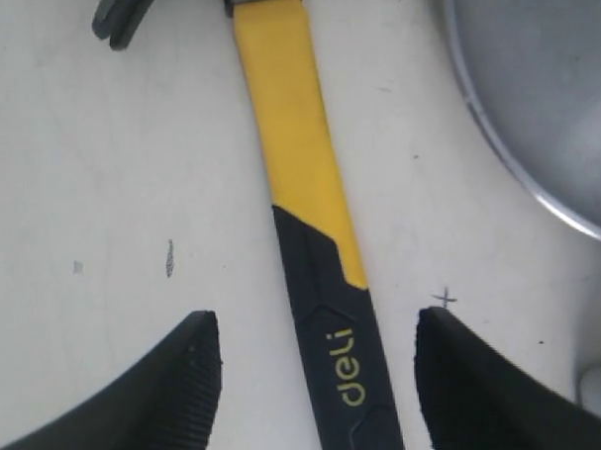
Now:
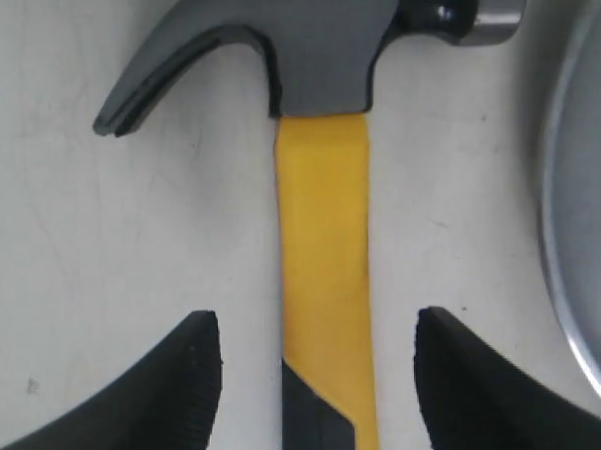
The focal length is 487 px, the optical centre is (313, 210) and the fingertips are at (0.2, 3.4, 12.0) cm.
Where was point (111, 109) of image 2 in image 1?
[106, 6]
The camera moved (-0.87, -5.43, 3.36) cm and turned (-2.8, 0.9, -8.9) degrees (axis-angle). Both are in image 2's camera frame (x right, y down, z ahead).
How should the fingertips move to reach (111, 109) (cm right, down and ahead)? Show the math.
Same point in image 1: (106, 6)
Lens distortion: small
Corrected for the turn = (106, 6) rotated by (2.8, -0.9, 8.9) degrees = (129, -55)
Shift in y = -55 - 109 = -164 px
Pixels from centre = -55 - 210 = -265 px
Depth = (focal length · move down - pixels from centre · move ahead) / shift = (487 · (-5.43) - (-265) · 3.36) / (-164) = (-2644.41 - (-890.4)) / (-164) = -1754.01 / (-164) = 10.7 cm
Right of the camera = (x - centre x) · depth / focal length = (111 - 313) · 10.7 / 487 = -4.4 cm
Down from the camera = (y - centre y) · depth / focal length = (109 - 210) · 10.7 / 487 = -2.2 cm
From the fingertips = (right, down, depth) - fingertips = (-4.4, -2.2, 10.7) - (0.2, 3.4, 12.0) = (-4.6, -5.6, -1.3) cm
Between the fingers? no
